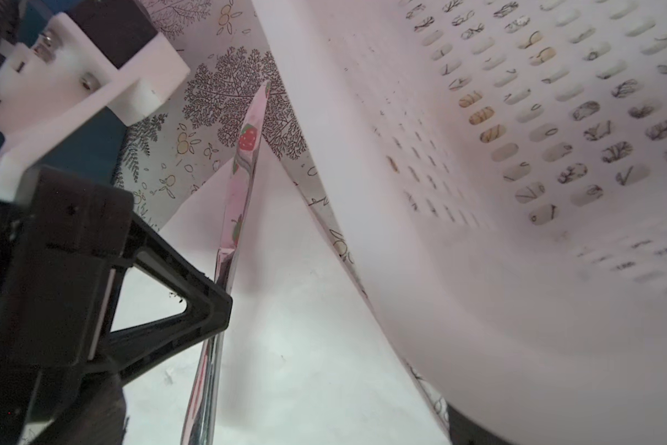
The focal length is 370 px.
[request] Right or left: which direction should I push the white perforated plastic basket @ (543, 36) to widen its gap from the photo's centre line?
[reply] right
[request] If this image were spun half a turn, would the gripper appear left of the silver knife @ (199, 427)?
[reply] yes
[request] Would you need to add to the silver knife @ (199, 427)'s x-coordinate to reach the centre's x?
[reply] yes
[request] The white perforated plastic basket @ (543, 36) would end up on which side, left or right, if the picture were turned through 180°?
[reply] left
